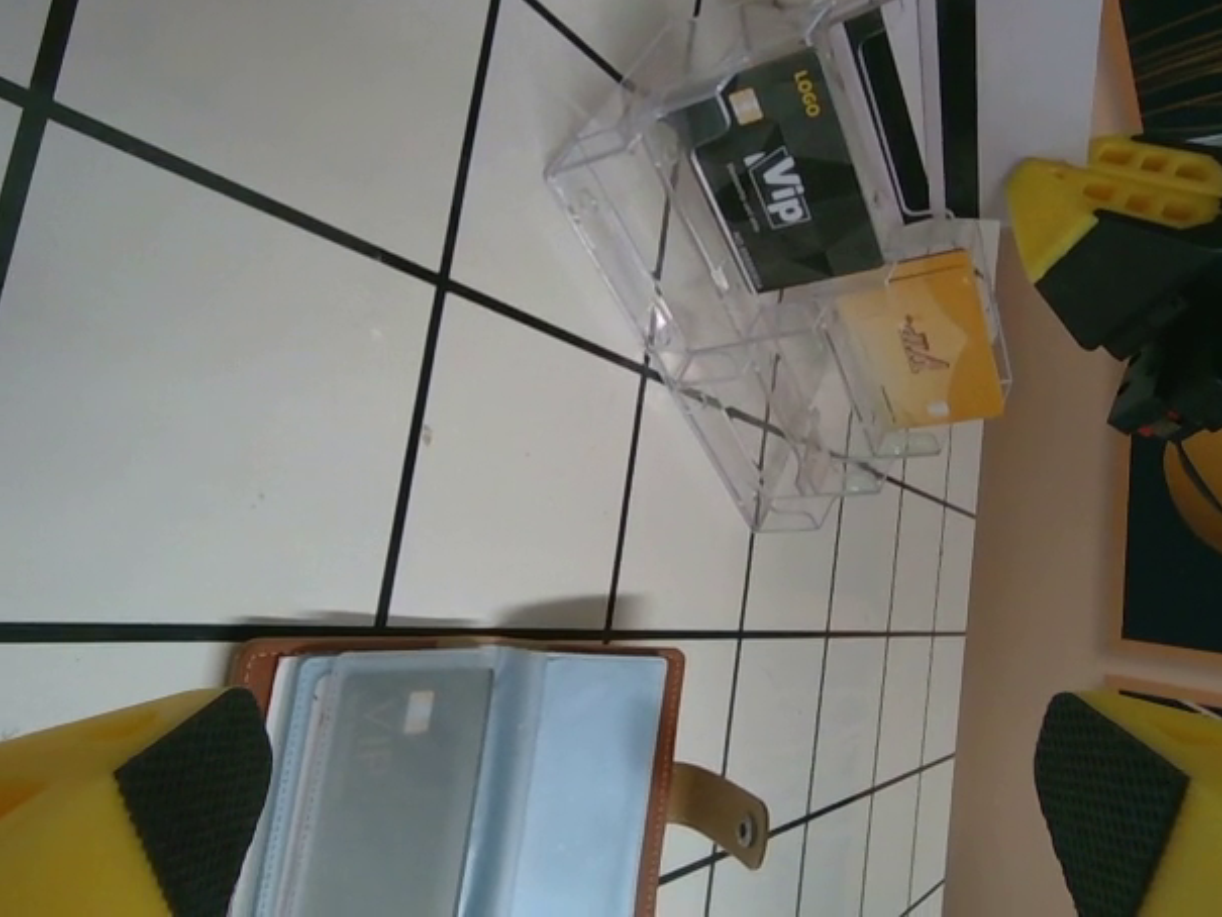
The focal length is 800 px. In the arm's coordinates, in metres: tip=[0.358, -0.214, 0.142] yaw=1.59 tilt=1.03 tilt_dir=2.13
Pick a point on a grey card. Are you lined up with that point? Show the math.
Grey card: pixel (402, 746)
Going straight down, the gripper lands at: (152, 594)
Offset right in the image: about 0.057 m
Offset up in the image: about -0.047 m
Image right, in the arm's axes = (cos(yaw), sin(yaw)) = (cos(1.59), sin(1.59)) = (-0.019, 1.000)
Image up, in the arm's axes = (-sin(yaw), cos(yaw)) = (-1.000, -0.019)
Move = offset right * image right + offset up * image up = 0.057 * (-0.019, 1.000) + (-0.047) * (-1.000, -0.019) = (0.046, 0.058) m
New position = tip + move = (0.358, -0.214) + (0.046, 0.058) = (0.404, -0.156) m
Length of the move = sqrt(0.046^2 + 0.058^2) = 0.074 m
Lined up (within 0.02 m)? 0.074 >= 0.02, so no
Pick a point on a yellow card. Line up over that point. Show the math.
Yellow card: pixel (928, 342)
Going straight down, the gripper lands at: (152, 594)
Offset right in the image: about 0.264 m
Offset up in the image: about 0.074 m
Image right, in the arm's axes = (cos(yaw), sin(yaw)) = (cos(1.59), sin(1.59)) = (-0.019, 1.000)
Image up, in the arm's axes = (-sin(yaw), cos(yaw)) = (-1.000, -0.019)
Move = offset right * image right + offset up * image up = 0.264 * (-0.019, 1.000) + 0.074 * (-1.000, -0.019) = (-0.079, 0.263) m
New position = tip + move = (0.358, -0.214) + (-0.079, 0.263) = (0.279, 0.049) m
Length of the move = sqrt((-0.079)^2 + 0.263^2) = 0.275 m
Already lined up (within 0.02 m)? 0.275 >= 0.02, so no
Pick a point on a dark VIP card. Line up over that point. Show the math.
Dark VIP card: pixel (786, 180)
Going straight down, the gripper lands at: (152, 594)
Offset right in the image: about 0.175 m
Offset up in the image: about 0.122 m
Image right, in the arm's axes = (cos(yaw), sin(yaw)) = (cos(1.59), sin(1.59)) = (-0.019, 1.000)
Image up, in the arm's axes = (-sin(yaw), cos(yaw)) = (-1.000, -0.019)
Move = offset right * image right + offset up * image up = 0.175 * (-0.019, 1.000) + 0.122 * (-1.000, -0.019) = (-0.125, 0.173) m
New position = tip + move = (0.358, -0.214) + (-0.125, 0.173) = (0.233, -0.041) m
Length of the move = sqrt((-0.125)^2 + 0.173^2) = 0.213 m
Already lined up (within 0.02 m)? 0.213 >= 0.02, so no
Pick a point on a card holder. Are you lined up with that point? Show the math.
Card holder: pixel (574, 756)
Going straight down, the gripper lands at: (152, 594)
Offset right in the image: about 0.120 m
Offset up in the image: about -0.069 m
Image right, in the arm's axes = (cos(yaw), sin(yaw)) = (cos(1.59), sin(1.59)) = (-0.019, 1.000)
Image up, in the arm's axes = (-sin(yaw), cos(yaw)) = (-1.000, -0.019)
Move = offset right * image right + offset up * image up = 0.120 * (-0.019, 1.000) + (-0.069) * (-1.000, -0.019) = (0.067, 0.121) m
New position = tip + move = (0.358, -0.214) + (0.067, 0.121) = (0.425, -0.093) m
Length of the move = sqrt(0.067^2 + 0.121^2) = 0.138 m
Lined up (within 0.02 m)? 0.138 >= 0.02, so no
